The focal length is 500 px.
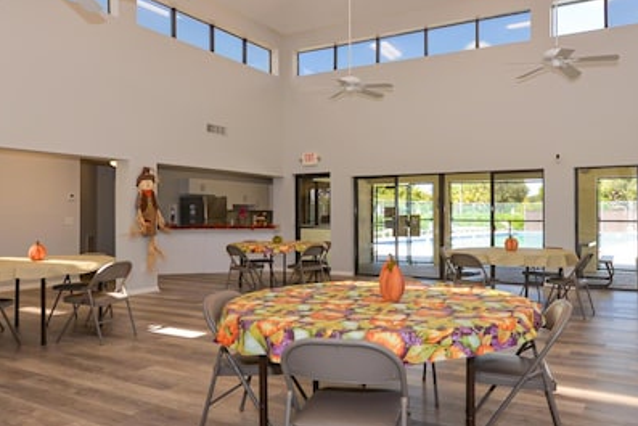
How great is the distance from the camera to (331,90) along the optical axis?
10.6m

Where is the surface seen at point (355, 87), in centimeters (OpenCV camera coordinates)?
(57, -183, 735)

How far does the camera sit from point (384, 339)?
1.96 m

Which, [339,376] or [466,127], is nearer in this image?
[339,376]

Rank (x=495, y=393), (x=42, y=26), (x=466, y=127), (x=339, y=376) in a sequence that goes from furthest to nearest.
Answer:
(x=466, y=127)
(x=42, y=26)
(x=495, y=393)
(x=339, y=376)

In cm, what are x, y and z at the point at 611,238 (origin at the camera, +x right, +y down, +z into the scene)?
(503, 44, 808)

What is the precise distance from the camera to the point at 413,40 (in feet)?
32.3

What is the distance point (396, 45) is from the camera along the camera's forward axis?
33.2ft

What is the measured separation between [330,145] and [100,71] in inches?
178

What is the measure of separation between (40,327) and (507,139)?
7403 millimetres

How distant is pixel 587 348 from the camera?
14.4 feet

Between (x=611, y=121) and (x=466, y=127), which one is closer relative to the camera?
(x=611, y=121)

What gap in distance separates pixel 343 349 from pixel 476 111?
8131 millimetres

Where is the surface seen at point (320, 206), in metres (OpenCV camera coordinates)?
(0.09, -0.14, 11.36)

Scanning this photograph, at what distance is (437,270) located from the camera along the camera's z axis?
32.2 ft

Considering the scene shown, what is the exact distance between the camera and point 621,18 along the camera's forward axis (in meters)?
7.69

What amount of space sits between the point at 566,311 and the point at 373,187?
8.30m

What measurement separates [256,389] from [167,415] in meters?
0.63

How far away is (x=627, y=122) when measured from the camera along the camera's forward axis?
757 centimetres

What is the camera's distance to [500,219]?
29.7ft

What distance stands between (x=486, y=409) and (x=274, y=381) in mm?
1533

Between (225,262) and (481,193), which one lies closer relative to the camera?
(481,193)

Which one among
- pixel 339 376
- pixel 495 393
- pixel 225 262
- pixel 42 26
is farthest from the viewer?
pixel 225 262
